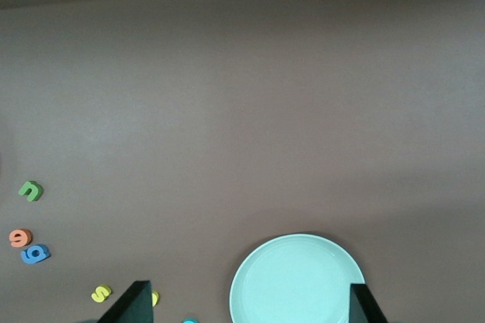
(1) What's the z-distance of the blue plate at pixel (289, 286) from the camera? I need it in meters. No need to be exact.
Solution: 0.50 m.
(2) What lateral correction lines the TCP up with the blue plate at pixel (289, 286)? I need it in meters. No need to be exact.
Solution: 0.03 m to the right.
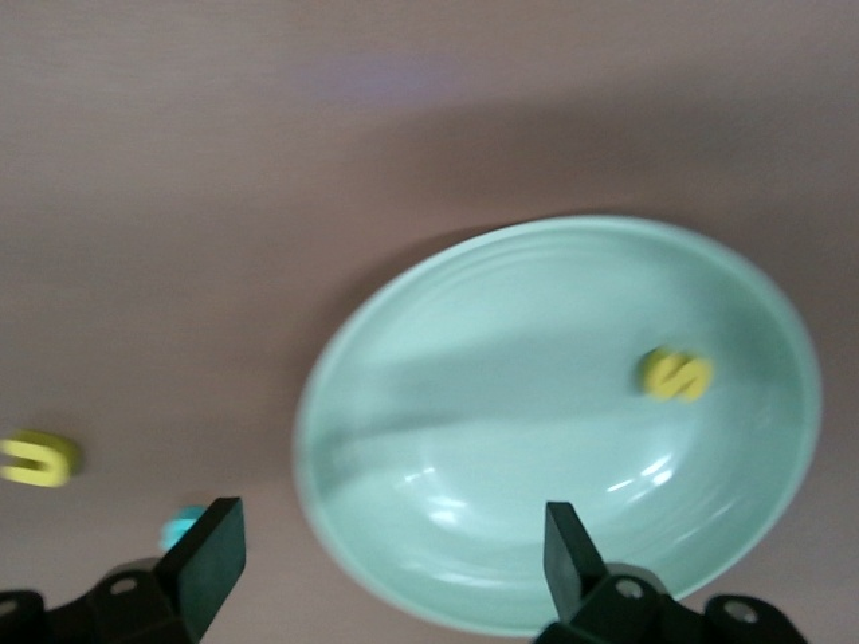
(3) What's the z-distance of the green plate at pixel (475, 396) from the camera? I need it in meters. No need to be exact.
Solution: 0.21 m.
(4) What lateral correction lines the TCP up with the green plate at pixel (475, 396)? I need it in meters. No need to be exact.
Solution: 0.03 m to the right.
